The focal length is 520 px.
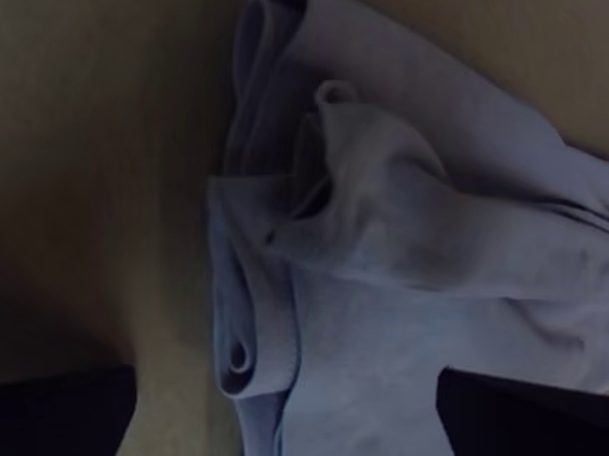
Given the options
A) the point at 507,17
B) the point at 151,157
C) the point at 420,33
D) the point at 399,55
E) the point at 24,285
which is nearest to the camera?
the point at 24,285

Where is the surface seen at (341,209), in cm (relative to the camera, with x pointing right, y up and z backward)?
(0.8, 0.4, -11.1)

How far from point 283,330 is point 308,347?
0.010 meters

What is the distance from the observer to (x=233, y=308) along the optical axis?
0.116 meters

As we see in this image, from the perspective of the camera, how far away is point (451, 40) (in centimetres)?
21.1

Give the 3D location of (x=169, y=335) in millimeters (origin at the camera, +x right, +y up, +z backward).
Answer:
(-34, -27, -124)

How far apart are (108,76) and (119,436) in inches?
3.24

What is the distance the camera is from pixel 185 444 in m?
0.126

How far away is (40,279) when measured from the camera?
10.3 centimetres

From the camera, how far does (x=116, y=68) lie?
0.376 feet

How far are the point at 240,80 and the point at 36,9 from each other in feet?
0.185

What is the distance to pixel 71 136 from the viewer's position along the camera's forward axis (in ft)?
0.354

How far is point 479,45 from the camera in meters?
0.229

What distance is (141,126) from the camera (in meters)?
0.120

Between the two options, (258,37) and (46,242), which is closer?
(46,242)

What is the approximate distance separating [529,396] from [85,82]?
11.3 cm

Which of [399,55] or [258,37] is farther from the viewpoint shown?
[399,55]

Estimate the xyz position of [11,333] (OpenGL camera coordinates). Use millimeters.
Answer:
(-64, -23, -97)

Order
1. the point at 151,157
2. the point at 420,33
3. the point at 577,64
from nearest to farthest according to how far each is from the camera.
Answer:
1. the point at 151,157
2. the point at 420,33
3. the point at 577,64

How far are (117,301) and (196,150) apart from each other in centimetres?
4.3

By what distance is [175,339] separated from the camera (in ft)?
0.412

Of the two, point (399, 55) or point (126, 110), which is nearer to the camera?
point (126, 110)
